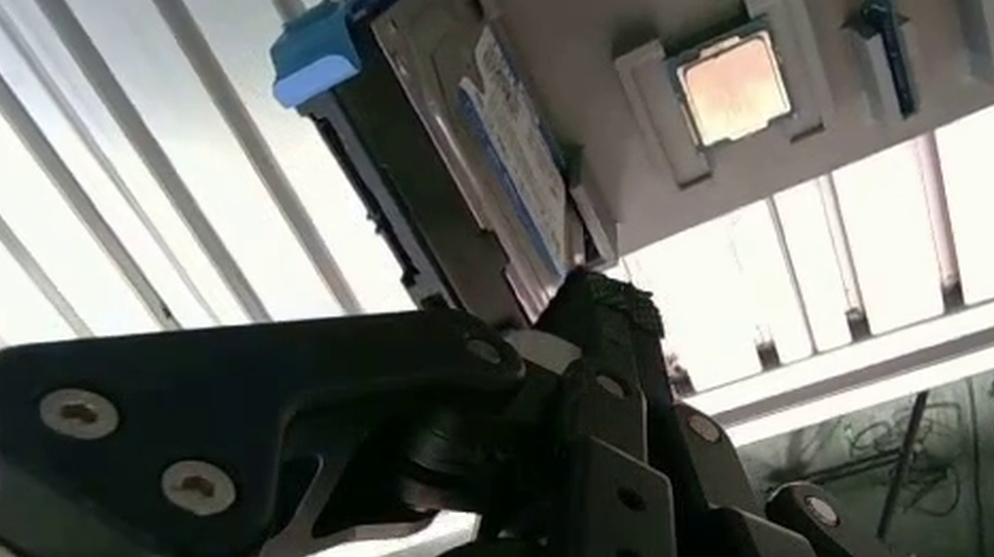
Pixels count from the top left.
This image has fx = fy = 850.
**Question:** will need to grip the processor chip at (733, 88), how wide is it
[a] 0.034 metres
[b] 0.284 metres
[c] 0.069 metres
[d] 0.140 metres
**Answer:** a

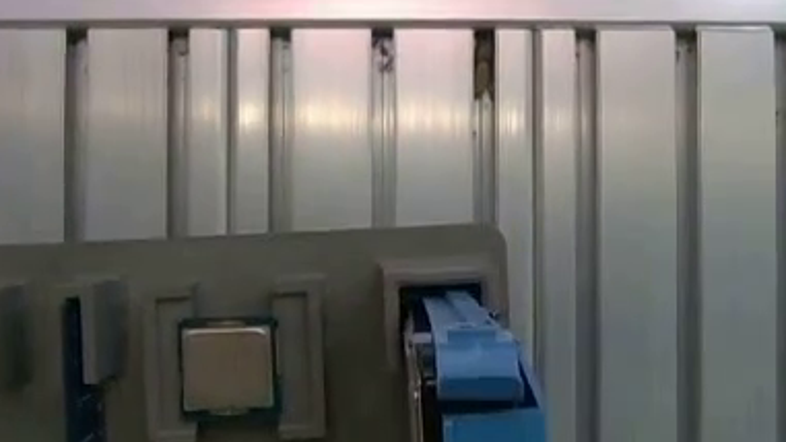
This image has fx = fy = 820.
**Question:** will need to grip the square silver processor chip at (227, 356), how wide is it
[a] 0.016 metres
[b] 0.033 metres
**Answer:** b

